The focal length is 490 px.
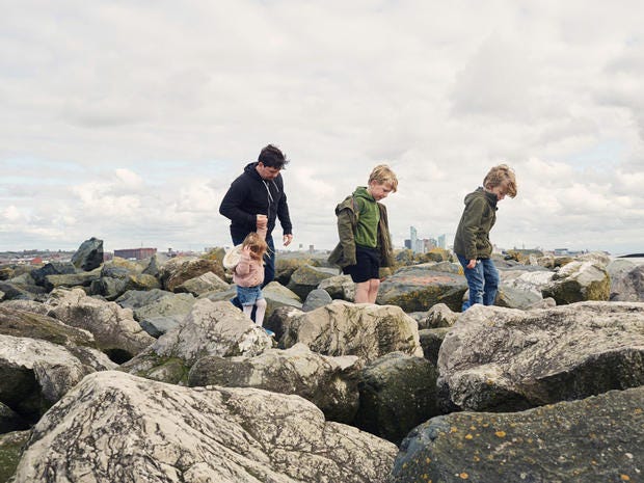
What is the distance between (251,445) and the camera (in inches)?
127

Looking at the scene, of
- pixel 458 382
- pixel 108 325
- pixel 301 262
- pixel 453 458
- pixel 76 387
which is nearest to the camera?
pixel 453 458

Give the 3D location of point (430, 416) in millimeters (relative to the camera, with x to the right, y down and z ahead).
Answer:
(1032, 1659, 4691)

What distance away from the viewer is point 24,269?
105 ft

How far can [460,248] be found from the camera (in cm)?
880

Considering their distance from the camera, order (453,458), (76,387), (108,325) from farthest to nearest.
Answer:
1. (108,325)
2. (76,387)
3. (453,458)

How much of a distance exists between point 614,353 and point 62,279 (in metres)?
22.5

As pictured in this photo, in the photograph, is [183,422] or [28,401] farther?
[28,401]

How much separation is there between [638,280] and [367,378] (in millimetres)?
10839

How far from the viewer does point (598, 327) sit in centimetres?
428

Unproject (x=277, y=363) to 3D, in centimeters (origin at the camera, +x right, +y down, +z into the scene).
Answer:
(-40, 110, 448)

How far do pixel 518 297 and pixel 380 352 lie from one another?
22.8ft

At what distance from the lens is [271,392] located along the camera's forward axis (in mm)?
3969

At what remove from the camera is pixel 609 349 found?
3734mm

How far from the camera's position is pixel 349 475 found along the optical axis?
3270mm

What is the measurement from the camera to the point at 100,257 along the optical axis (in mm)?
28156

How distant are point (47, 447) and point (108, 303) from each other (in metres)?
7.48

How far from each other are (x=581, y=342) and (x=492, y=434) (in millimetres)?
1818

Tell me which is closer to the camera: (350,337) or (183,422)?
(183,422)

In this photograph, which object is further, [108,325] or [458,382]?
[108,325]

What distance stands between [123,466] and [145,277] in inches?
693

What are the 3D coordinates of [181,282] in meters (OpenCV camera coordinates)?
(-5.29, 1.52, 18.53)

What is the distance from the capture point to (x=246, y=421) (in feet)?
11.3
